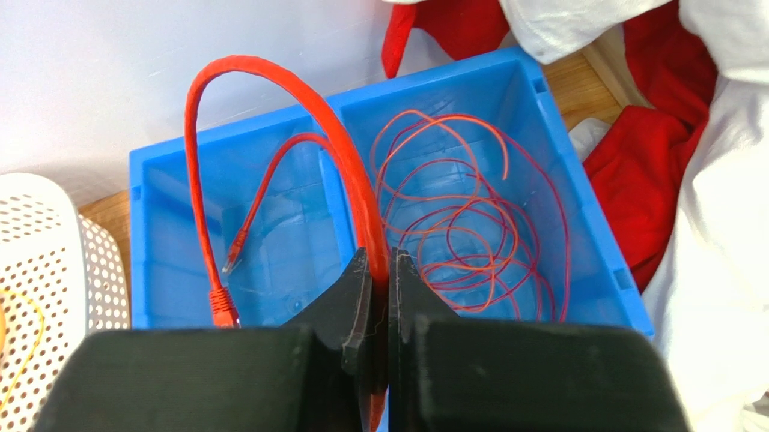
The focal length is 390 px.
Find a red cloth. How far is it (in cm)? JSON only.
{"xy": [639, 158], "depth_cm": 28.9}
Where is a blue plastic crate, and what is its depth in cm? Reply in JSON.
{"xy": [489, 86], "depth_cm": 28.9}
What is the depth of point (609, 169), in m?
0.307
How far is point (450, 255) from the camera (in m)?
0.342
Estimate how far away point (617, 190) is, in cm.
29.6
